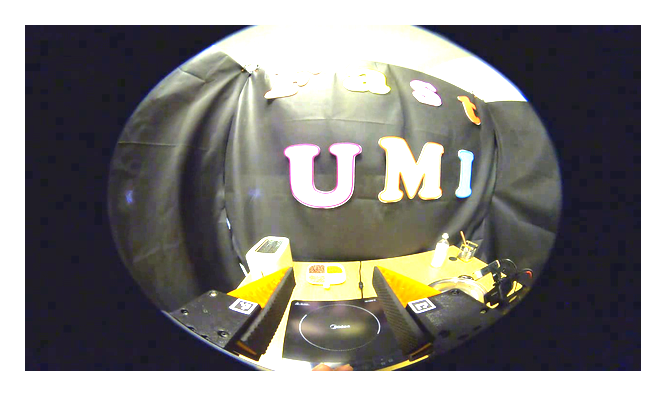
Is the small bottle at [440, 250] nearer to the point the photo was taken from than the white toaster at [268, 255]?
No

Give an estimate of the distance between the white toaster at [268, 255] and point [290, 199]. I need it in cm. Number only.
26.4

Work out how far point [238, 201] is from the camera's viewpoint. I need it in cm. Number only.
58.5

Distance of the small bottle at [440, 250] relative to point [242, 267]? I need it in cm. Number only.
97.5

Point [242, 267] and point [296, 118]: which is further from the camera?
point [242, 267]

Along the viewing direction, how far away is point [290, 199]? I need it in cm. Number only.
59.9

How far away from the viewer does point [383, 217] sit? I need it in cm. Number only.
62.6

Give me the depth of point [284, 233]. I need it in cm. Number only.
62.9

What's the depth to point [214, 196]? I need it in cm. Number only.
49.5

